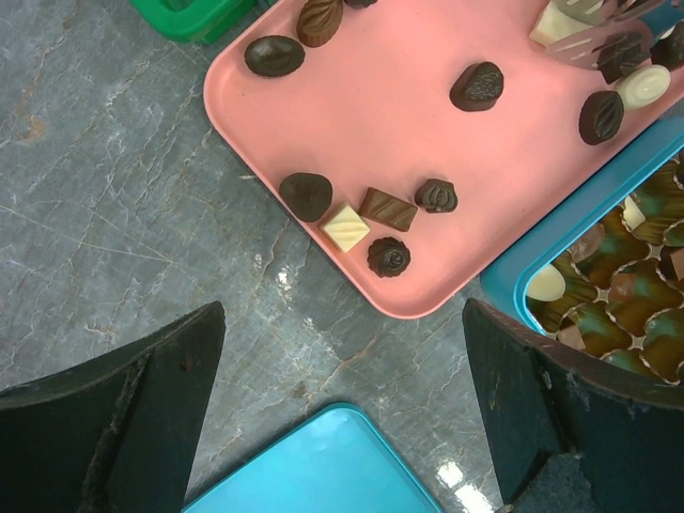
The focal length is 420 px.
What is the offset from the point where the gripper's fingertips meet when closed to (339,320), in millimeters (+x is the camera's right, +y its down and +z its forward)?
(-5, 26, 156)

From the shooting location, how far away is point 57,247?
11.10 inches

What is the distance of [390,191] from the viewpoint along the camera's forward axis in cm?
29.2

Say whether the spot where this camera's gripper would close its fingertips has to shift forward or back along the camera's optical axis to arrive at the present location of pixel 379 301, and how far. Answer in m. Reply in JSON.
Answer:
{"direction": "forward", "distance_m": 0.148}

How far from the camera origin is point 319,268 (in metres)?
0.30

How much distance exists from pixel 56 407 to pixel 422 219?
0.845 feet

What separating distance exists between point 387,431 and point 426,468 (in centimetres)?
4.7

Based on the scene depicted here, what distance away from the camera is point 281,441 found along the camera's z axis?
12.07 inches

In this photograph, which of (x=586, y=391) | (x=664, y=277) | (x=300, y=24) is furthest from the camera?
(x=664, y=277)

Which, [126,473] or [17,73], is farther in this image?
[17,73]

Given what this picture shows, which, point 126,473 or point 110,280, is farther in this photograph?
point 110,280

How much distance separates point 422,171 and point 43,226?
26.0 centimetres

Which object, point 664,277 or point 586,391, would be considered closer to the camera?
point 586,391

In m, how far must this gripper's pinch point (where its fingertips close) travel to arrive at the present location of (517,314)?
0.16

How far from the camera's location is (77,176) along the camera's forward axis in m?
0.28

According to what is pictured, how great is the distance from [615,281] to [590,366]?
23.4cm

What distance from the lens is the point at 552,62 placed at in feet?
0.94

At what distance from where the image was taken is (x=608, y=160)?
294mm

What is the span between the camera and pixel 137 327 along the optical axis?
294 millimetres

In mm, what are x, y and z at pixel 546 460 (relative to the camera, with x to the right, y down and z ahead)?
(42, 43, 88)

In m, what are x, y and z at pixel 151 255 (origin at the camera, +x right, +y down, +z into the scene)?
(-0.136, -0.002, 0.288)

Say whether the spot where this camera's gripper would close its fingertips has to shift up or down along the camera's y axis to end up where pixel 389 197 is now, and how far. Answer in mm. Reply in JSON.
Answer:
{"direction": "up", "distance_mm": 59}

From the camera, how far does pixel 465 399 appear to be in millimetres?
323

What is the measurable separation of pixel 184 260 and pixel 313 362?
0.12 metres

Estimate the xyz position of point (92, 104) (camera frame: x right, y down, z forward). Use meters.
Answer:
(-0.167, -0.100, 0.270)

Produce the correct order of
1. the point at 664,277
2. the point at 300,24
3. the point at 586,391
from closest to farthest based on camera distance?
the point at 586,391 < the point at 300,24 < the point at 664,277

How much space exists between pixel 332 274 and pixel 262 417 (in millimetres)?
121
